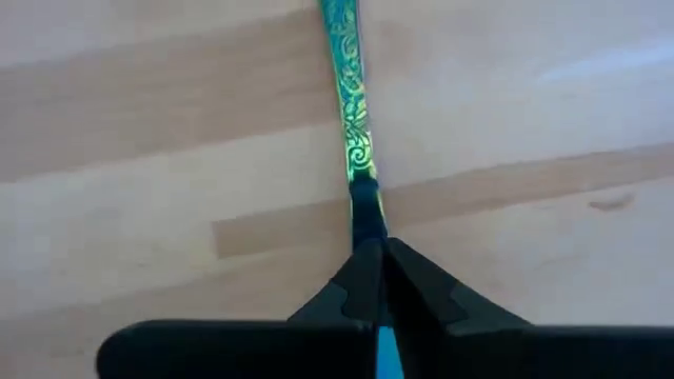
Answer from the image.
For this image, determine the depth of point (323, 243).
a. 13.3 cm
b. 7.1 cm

a. 13.3 cm

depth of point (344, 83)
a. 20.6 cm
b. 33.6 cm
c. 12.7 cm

c. 12.7 cm

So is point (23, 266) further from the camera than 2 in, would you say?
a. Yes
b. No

a. Yes

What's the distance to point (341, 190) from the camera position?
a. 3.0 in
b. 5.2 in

b. 5.2 in

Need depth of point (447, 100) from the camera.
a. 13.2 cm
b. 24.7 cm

a. 13.2 cm

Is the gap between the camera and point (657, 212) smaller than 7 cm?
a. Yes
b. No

b. No

